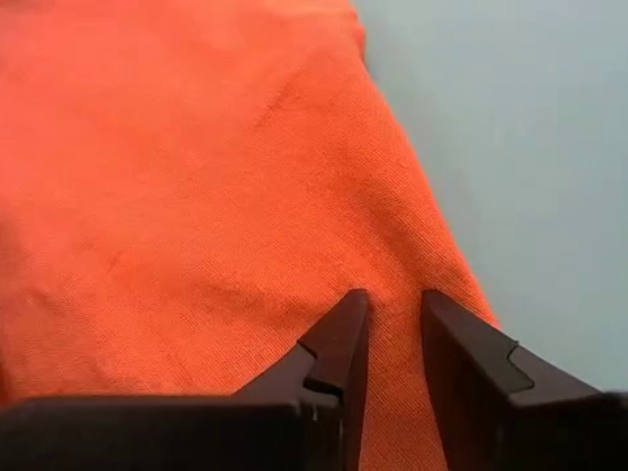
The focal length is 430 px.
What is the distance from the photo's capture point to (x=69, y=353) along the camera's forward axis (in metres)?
0.124

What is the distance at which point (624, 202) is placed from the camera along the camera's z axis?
0.119 m

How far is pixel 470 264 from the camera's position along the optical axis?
119 mm

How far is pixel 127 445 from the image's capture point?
37 millimetres

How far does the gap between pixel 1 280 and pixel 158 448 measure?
0.415 ft

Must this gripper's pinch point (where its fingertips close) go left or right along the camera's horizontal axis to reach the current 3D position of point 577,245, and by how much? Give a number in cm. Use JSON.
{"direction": "right", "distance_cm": 5.7}

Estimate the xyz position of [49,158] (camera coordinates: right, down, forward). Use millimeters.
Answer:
(-88, -26, 149)

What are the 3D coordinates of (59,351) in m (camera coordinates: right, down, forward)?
(-0.071, 0.033, 0.125)

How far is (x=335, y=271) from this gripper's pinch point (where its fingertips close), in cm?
1.9

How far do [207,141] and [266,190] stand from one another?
0.091ft

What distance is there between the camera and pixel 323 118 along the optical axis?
0.130 m

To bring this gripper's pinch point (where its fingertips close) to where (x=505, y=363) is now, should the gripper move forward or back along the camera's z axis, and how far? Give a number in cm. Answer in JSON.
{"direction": "back", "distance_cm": 4.3}

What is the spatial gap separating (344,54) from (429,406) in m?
0.105

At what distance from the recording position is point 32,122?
0.156 m

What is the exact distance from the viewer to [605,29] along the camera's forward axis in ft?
0.458

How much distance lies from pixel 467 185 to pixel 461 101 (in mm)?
31

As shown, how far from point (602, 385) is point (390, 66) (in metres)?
0.117

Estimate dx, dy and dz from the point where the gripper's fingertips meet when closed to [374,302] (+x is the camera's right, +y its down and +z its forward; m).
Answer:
(-0.004, -0.001, 0.005)

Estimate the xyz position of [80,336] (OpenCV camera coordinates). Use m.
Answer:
(-0.065, 0.029, 0.125)

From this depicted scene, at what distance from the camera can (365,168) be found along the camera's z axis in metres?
0.121

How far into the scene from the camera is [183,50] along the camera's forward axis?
155mm

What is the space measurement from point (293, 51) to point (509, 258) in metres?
0.094
